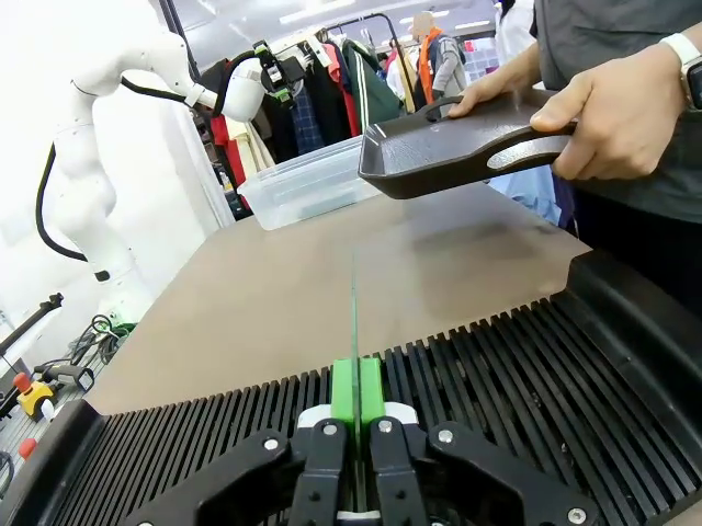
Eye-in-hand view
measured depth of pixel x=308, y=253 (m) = 0.58
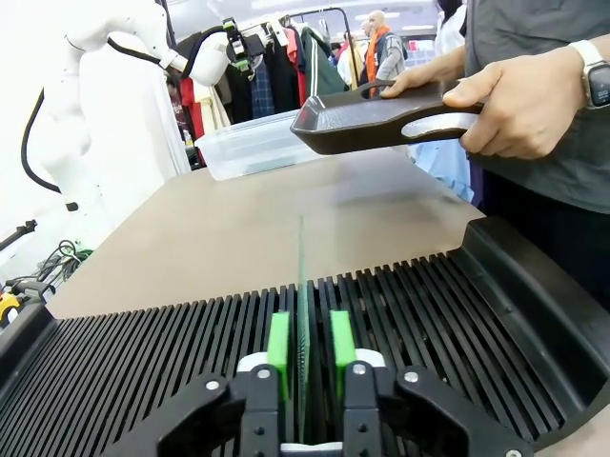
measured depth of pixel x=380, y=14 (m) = 2.78
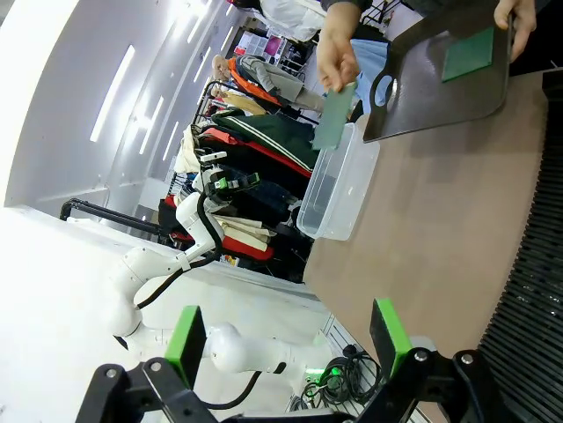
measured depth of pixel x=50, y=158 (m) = 2.05
